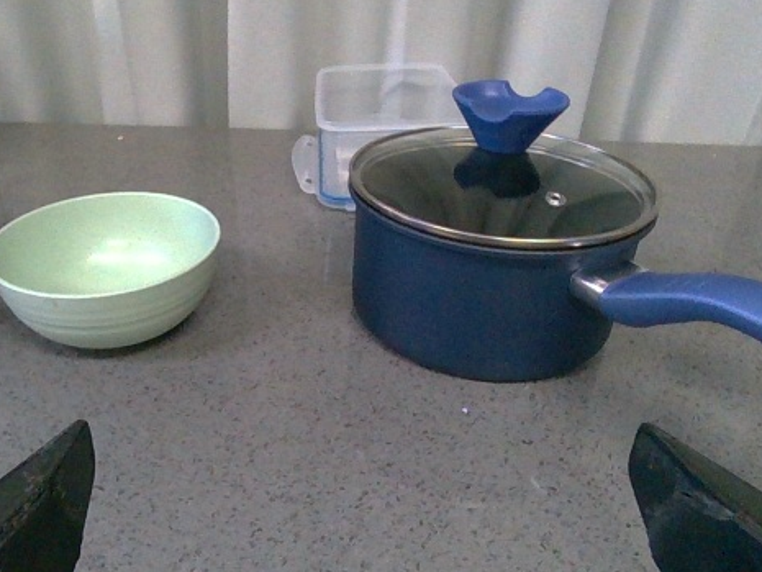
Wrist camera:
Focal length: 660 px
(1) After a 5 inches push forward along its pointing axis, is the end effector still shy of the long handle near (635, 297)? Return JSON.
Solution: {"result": true}
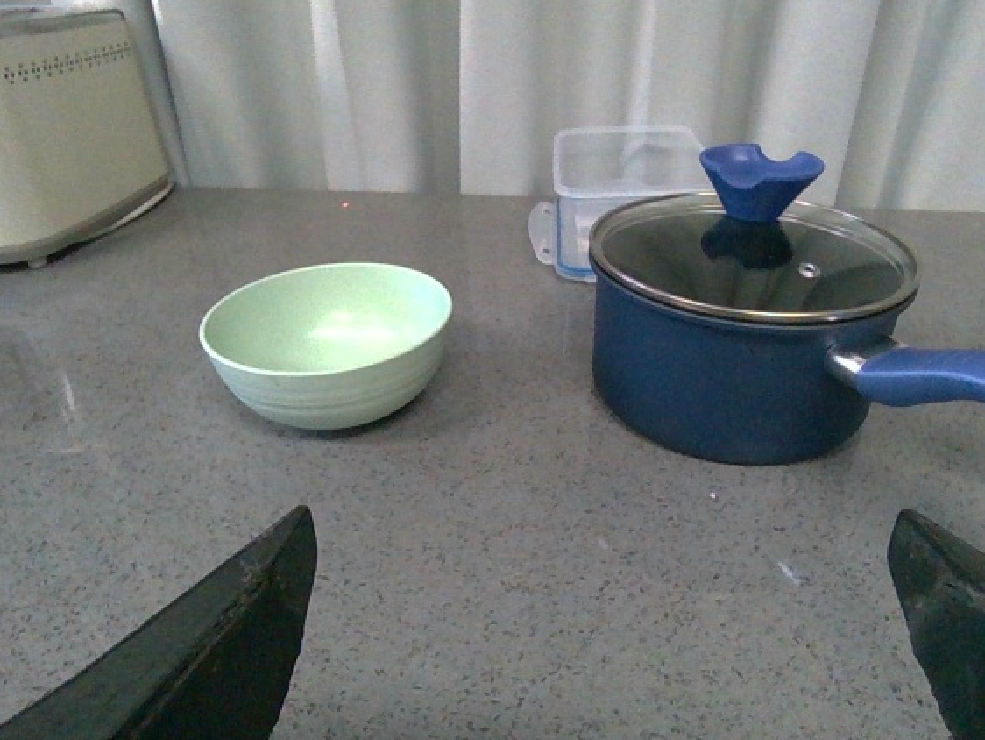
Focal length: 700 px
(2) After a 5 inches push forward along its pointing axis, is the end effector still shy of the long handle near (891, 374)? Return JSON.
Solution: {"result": true}
